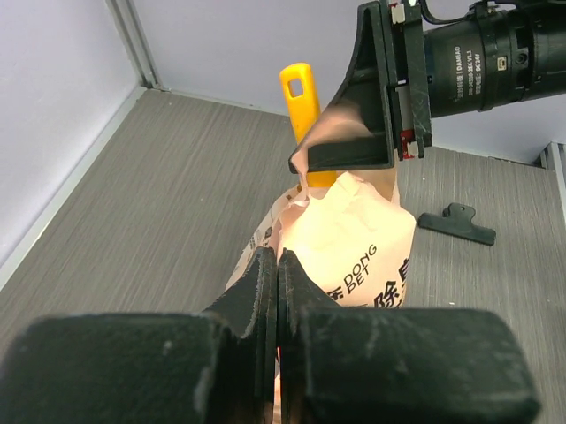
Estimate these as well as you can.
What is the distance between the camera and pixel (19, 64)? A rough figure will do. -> Roughly 43 cm.
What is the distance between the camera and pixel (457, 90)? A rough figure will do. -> Roughly 21 cm.
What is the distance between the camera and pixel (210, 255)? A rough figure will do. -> Roughly 46 cm.
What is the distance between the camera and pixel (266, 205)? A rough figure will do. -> Roughly 50 cm.
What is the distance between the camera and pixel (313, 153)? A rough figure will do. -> Roughly 26 cm.
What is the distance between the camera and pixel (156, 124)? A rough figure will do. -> Roughly 59 cm.
